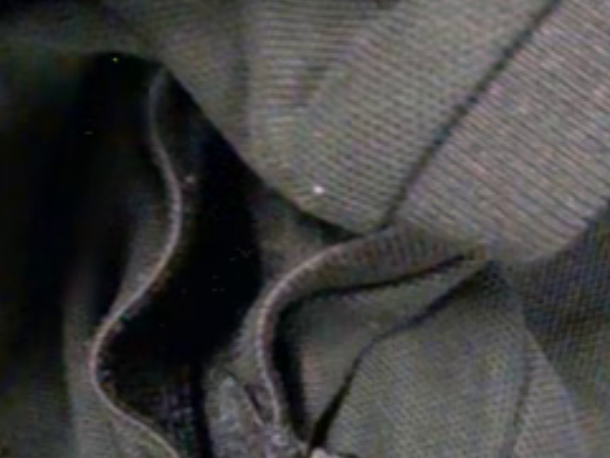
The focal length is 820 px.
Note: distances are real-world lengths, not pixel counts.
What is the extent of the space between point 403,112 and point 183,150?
4.1 cm

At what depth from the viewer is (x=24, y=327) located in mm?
110

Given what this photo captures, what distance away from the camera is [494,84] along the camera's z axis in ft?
0.239

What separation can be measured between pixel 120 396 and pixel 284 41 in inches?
2.12

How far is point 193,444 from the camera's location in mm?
114

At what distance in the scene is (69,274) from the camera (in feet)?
0.365

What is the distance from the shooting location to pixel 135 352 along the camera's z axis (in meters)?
0.109

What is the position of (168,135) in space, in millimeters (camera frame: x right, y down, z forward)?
(-18, -12, 106)

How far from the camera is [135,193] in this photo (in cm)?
11.1

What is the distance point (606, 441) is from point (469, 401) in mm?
19

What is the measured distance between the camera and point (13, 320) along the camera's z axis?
0.357 ft

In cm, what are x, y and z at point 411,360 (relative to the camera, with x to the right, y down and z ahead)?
(1.4, 1.8, 11.6)

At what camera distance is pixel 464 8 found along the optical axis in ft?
0.240

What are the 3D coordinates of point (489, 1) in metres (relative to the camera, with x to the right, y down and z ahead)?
(0.016, -0.020, 0.072)

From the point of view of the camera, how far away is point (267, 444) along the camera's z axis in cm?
11.3
